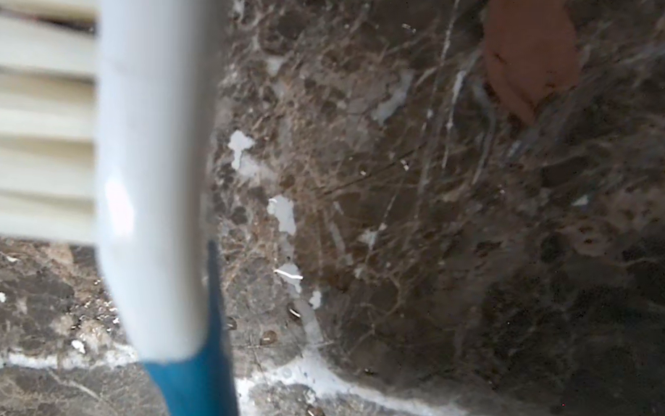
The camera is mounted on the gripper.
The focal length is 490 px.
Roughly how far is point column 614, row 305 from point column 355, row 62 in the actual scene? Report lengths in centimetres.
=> 9.6 centimetres
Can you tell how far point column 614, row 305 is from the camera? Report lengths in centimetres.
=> 15.4 centimetres
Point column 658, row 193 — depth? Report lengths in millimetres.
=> 153 millimetres
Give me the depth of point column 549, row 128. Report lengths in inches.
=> 6.1 inches
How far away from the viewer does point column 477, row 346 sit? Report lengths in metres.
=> 0.157 metres
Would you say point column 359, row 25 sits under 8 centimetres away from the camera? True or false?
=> false
